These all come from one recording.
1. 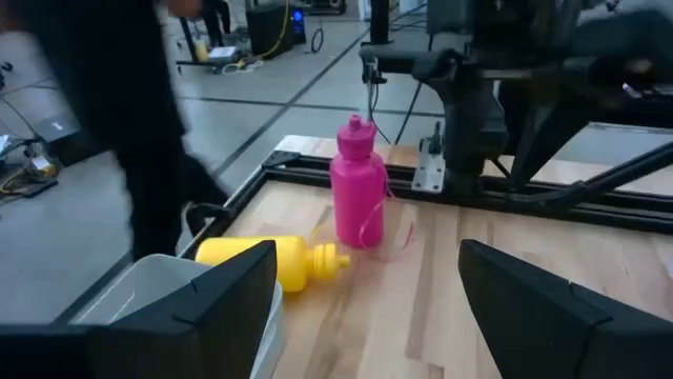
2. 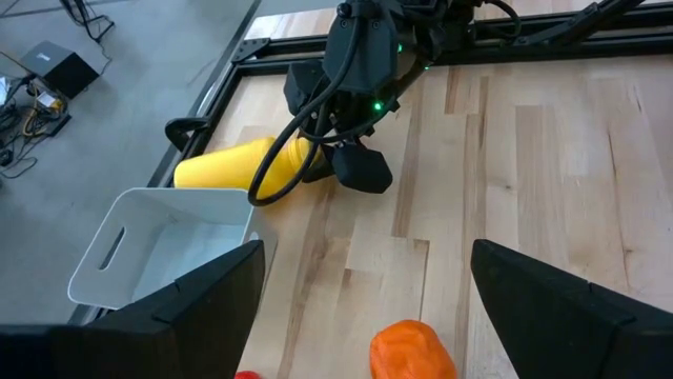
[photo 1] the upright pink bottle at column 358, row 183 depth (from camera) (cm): 43.6
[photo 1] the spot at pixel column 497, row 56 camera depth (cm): 25.6
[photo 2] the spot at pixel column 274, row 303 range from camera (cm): 37.7
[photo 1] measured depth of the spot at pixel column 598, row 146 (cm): 226.4
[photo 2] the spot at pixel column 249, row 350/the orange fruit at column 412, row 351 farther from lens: spot at pixel column 249, row 350
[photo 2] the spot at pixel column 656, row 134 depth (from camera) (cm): 36.4
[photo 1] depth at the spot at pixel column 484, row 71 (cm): 27.5
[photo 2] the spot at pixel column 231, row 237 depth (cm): 43.5
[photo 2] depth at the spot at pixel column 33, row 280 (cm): 172.3
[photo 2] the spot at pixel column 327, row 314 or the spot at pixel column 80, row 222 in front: spot at pixel column 327, row 314
